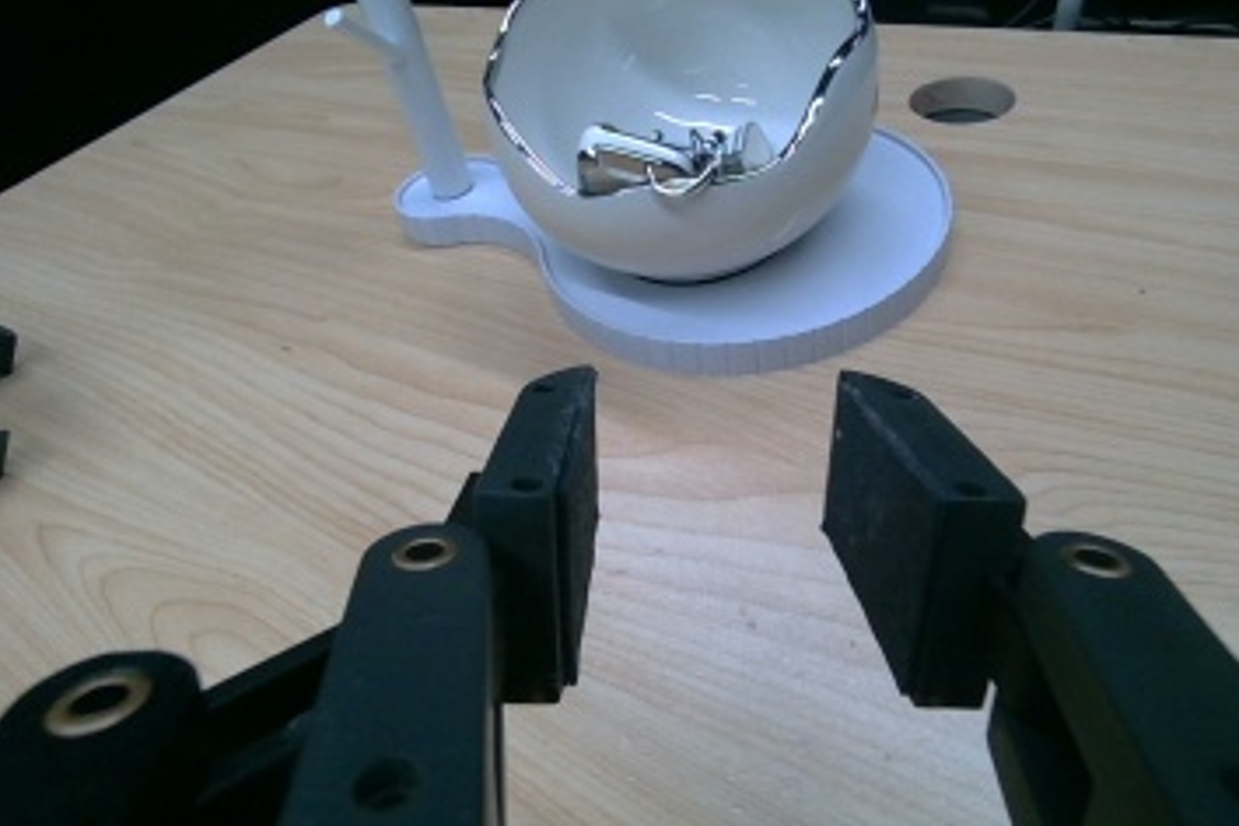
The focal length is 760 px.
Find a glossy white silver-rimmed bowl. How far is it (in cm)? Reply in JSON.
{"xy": [684, 96], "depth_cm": 31.3}
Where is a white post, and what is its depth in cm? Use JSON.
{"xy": [393, 36], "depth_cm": 30.8}
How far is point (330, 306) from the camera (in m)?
0.34
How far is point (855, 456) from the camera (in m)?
0.10
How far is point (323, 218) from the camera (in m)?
0.40
